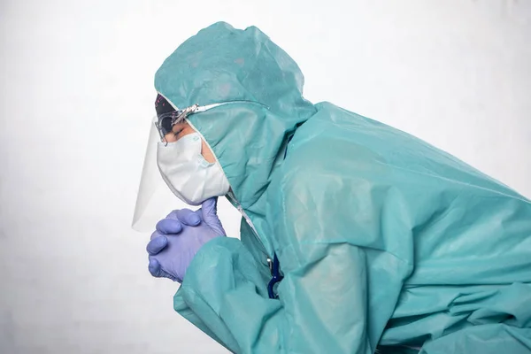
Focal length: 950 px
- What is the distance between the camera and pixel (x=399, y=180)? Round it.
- It's about 1.3 m away.
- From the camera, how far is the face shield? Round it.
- The camera is 1.6 m from the face shield.
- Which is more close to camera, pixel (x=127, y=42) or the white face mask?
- The white face mask is in front.
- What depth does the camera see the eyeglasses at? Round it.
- Close to 1.4 m.
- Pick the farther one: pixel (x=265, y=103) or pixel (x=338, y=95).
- The farther one is pixel (x=338, y=95).
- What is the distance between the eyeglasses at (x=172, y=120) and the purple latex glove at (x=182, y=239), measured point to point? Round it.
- I get 0.2 m.
